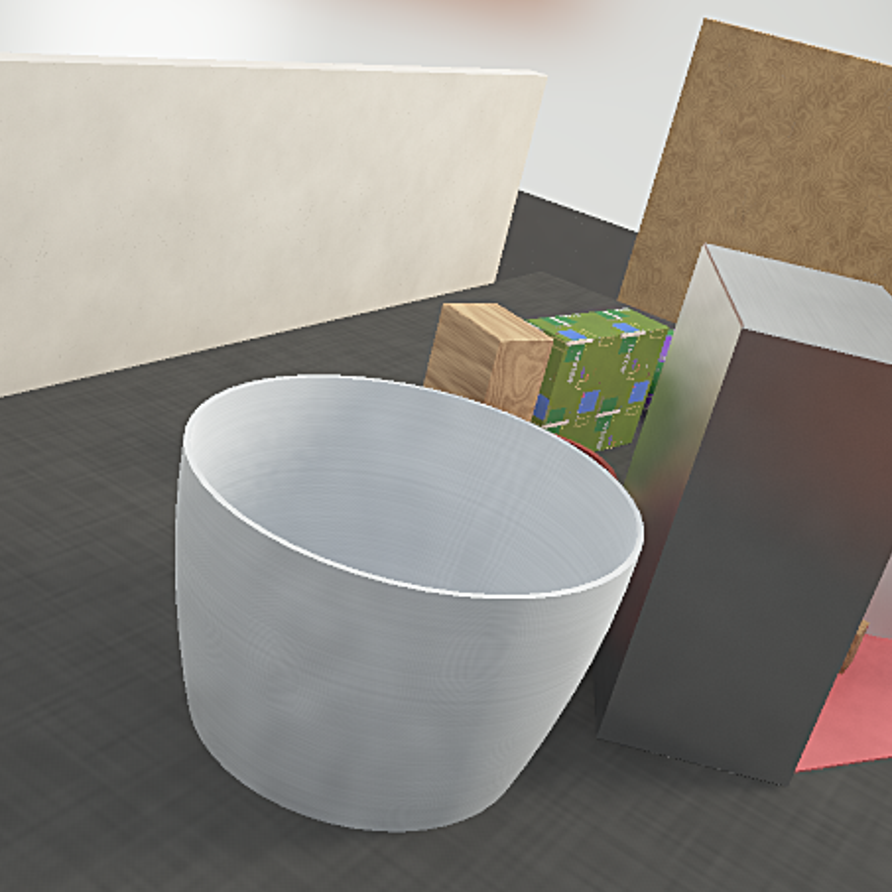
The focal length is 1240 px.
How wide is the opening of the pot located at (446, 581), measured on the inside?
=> 167 mm
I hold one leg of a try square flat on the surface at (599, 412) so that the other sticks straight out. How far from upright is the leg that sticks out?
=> 90°
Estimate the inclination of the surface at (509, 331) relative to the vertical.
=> 88°
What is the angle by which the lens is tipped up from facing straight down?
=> 67°
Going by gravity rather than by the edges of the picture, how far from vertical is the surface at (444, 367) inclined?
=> 0°
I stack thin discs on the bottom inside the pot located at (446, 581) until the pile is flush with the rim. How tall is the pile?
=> 109 mm
